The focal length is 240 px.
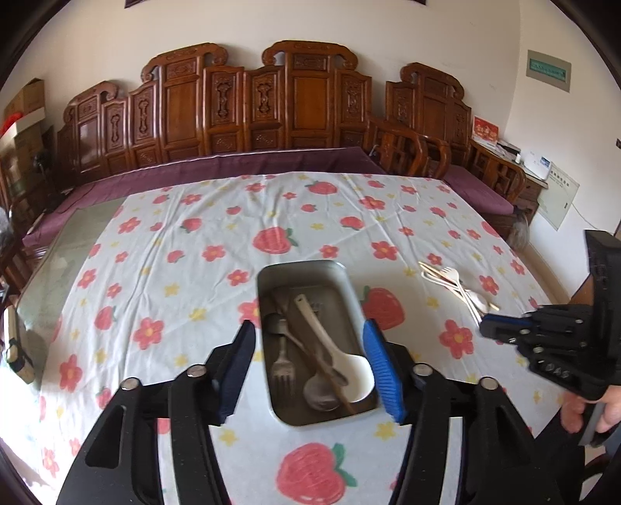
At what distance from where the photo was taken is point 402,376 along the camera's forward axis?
0.08 metres

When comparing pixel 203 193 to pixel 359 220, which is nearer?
pixel 359 220

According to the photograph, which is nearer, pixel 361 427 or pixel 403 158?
pixel 361 427

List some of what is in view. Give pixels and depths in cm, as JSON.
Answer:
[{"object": "cloth", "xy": [194, 241], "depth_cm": 42.6}, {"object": "brown chopstick", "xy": [311, 350], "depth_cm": 28.5}, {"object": "metal tray", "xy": [300, 266], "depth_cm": 33.0}, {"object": "fork", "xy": [283, 365], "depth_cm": 26.0}, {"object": "metal spoon", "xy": [318, 392], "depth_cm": 23.1}, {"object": "white spoon", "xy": [330, 342], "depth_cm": 27.7}]

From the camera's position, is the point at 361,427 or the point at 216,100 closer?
the point at 361,427

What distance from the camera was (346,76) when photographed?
992mm

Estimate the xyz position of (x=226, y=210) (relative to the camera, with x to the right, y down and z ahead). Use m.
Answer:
(-0.190, -0.121, 0.507)

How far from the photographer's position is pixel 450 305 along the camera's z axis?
0.35m

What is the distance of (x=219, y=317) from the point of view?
0.31m

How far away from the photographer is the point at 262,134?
3.646 ft

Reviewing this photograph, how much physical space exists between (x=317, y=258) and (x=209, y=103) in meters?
1.13

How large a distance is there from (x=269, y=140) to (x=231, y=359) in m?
1.27

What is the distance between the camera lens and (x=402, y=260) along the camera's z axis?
0.42 meters

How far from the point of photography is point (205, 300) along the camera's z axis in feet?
1.09

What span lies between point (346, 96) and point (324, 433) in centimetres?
140.1

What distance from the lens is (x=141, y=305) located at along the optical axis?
1.017 feet

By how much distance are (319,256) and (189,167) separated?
3.032 feet

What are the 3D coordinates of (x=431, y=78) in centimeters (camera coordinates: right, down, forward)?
(75.5, -116.0, 100.4)
